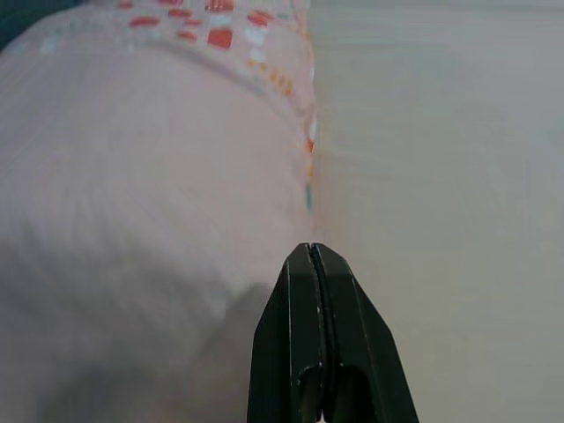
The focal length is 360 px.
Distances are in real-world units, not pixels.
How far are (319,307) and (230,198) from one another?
5.33 inches

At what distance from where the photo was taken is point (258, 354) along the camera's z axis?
6.9 centimetres

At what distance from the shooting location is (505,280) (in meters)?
0.284

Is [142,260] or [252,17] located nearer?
[142,260]

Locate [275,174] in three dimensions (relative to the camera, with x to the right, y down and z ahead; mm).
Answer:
(-4, -23, 243)

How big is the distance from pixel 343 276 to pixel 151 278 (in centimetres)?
11.7

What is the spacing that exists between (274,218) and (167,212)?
0.062 meters

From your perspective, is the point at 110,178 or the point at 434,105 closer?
the point at 110,178

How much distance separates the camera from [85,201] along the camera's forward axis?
0.597 ft

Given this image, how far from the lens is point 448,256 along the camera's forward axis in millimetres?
301

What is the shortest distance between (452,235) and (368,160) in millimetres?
117

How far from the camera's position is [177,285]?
16.7 cm

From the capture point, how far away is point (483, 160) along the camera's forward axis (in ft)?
1.276

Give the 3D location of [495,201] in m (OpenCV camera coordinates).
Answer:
(0.206, -0.008, 0.344)

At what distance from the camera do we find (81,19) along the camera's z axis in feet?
1.255

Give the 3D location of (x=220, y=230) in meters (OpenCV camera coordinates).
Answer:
(-0.031, 0.011, 0.181)

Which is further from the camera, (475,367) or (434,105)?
(434,105)

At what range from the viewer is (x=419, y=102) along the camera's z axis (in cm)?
47.4

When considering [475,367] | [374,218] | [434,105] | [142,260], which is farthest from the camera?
[434,105]

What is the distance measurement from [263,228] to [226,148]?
7.0 cm

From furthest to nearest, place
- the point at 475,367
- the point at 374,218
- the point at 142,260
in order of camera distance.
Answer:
the point at 374,218
the point at 475,367
the point at 142,260

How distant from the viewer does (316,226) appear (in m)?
0.318

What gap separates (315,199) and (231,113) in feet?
0.384
